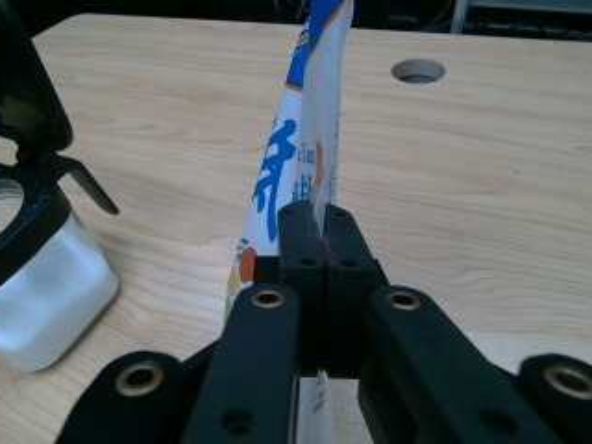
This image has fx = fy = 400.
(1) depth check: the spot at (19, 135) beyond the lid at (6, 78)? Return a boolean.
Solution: true
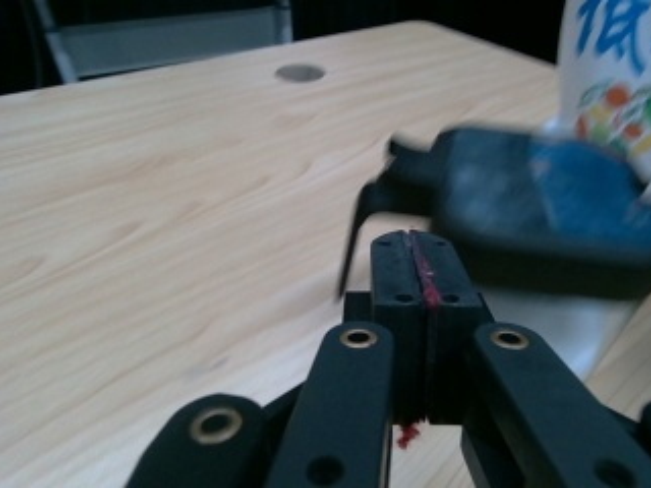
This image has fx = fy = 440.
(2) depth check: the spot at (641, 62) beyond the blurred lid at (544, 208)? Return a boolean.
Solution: true
